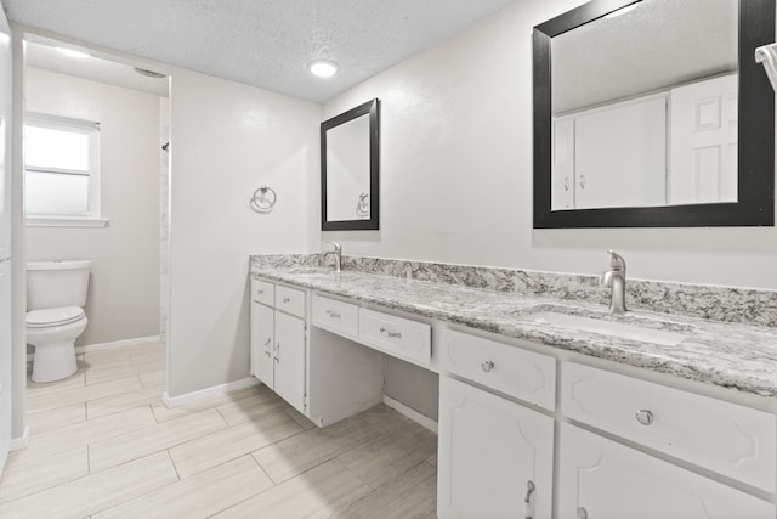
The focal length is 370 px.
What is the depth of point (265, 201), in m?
2.660
